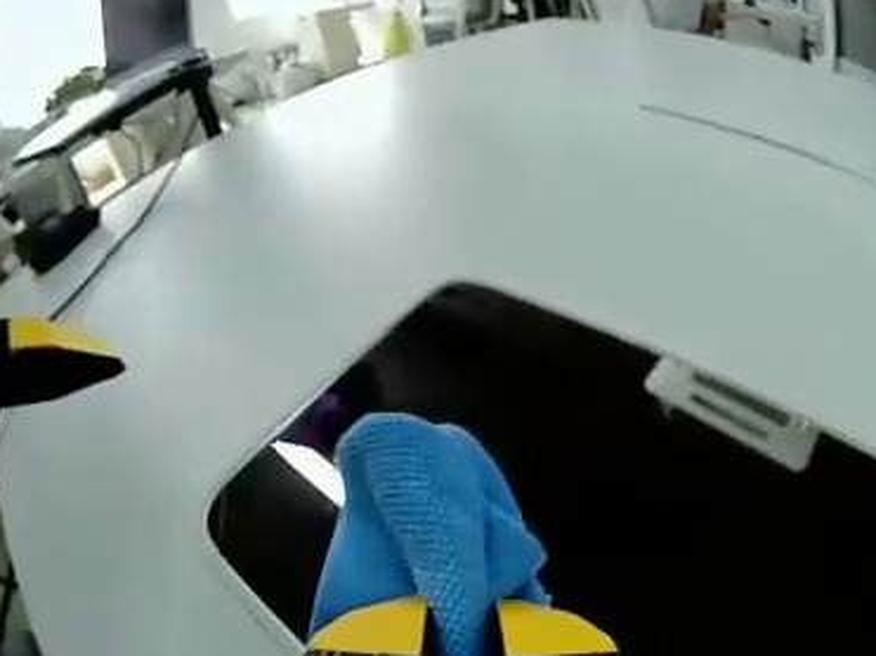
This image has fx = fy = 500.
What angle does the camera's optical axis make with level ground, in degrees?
41
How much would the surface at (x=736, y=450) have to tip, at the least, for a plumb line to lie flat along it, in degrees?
90
